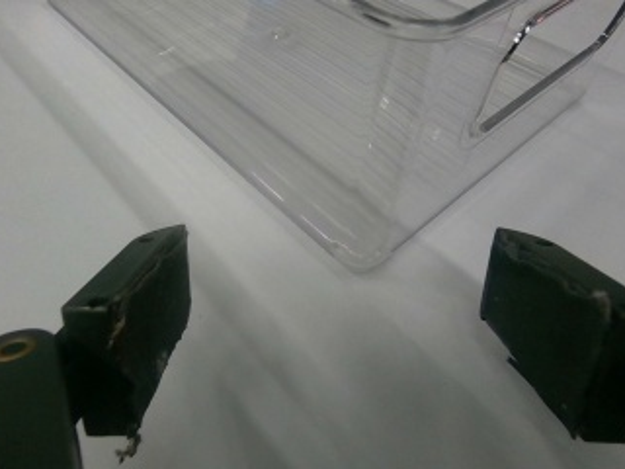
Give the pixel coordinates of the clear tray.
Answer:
(321, 126)

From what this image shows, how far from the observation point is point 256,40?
0.22 m

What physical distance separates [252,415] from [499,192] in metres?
0.12

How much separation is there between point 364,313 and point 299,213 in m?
0.04

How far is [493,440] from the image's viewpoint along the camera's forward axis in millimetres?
107

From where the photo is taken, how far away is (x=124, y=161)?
159 millimetres

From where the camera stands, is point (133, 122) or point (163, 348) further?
point (133, 122)

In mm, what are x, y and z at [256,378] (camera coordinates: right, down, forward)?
(-15, 38, 112)

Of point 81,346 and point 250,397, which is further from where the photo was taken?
point 250,397

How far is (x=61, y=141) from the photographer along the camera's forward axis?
0.536 feet

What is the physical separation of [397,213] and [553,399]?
3.13 inches

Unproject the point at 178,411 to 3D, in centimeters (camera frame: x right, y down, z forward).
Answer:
(-3.4, 4.5, 10.6)

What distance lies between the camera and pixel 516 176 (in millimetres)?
166

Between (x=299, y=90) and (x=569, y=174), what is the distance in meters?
0.12

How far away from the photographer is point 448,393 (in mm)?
113

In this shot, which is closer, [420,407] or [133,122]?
[420,407]

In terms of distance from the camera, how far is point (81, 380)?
0.07m

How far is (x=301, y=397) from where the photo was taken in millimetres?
110
